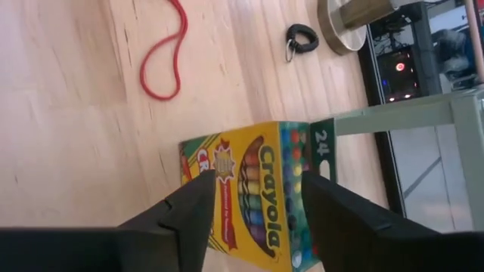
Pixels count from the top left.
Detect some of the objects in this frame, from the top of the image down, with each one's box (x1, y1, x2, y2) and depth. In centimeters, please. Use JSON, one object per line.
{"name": "red string", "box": [140, 0, 188, 101], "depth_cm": 19.8}
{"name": "round metal stand", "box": [318, 0, 396, 55], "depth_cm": 34.4}
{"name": "black coiled key ring", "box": [286, 24, 319, 62], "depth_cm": 28.5}
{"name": "yellow crayon box", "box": [180, 122, 318, 272], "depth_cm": 12.0}

